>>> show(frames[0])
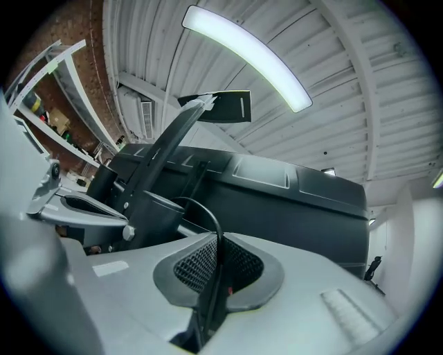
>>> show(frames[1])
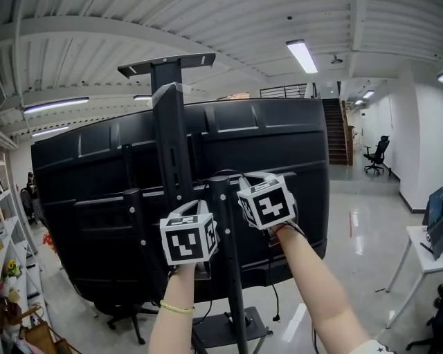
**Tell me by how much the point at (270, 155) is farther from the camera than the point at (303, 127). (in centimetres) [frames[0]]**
Roughly 70.6 cm.

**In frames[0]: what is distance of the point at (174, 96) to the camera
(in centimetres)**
Roughly 131.5 cm.

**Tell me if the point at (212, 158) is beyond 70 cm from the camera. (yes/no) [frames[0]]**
No.

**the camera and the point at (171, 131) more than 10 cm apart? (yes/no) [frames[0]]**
Yes.

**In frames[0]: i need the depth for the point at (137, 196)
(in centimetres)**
Roughly 14.2 cm.

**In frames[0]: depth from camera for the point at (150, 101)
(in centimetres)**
Roughly 127.2 cm.

